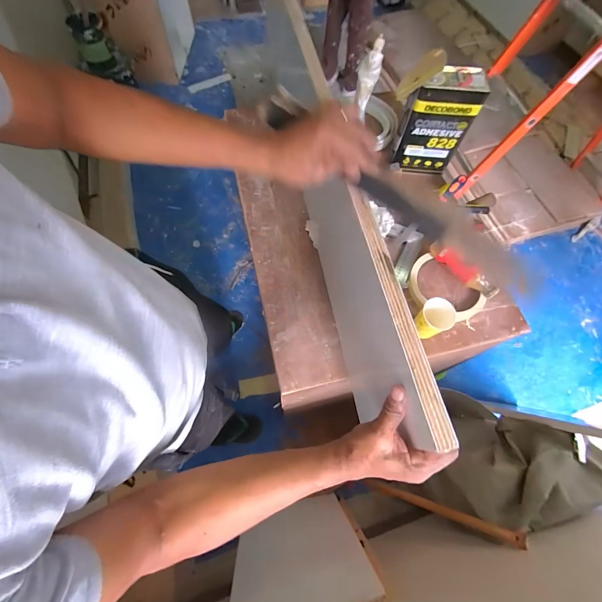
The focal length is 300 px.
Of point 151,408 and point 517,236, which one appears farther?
point 517,236

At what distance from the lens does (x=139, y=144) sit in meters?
0.348

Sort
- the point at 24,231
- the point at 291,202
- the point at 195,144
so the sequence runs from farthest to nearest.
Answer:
the point at 291,202
the point at 195,144
the point at 24,231

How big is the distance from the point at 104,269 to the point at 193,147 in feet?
0.616

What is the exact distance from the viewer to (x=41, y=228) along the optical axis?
0.705 ft

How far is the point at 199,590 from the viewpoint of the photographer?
100.5 centimetres

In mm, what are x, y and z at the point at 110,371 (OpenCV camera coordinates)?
(-163, 60, 257)

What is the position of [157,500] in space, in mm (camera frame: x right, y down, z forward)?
(-161, 224, 336)

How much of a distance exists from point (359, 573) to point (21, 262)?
0.918 meters

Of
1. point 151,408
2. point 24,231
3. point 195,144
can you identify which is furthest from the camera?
point 195,144

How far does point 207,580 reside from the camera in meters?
1.032

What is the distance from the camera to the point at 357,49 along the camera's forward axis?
1.942m

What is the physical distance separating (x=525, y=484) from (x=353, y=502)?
0.670m

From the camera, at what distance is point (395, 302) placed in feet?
1.091

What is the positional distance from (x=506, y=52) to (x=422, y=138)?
2.479 feet

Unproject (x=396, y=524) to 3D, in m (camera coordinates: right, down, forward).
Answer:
(0.352, 0.824, 1.104)

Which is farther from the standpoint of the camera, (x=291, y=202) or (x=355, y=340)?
(x=291, y=202)

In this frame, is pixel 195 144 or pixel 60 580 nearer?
pixel 60 580

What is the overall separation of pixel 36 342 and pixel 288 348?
50.4 centimetres

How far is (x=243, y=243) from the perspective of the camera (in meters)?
1.676

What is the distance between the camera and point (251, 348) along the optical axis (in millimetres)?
1441

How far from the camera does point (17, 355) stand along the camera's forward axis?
180mm

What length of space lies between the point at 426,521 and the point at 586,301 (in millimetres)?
1463
